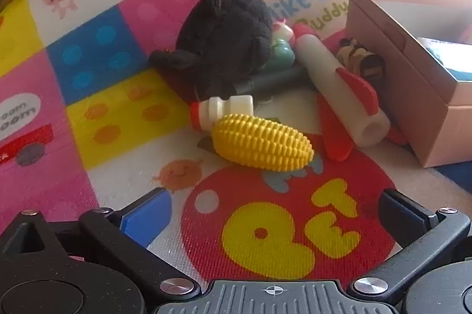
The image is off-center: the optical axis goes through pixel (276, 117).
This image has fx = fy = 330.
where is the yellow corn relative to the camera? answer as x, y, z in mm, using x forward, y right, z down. (199, -18, 17)
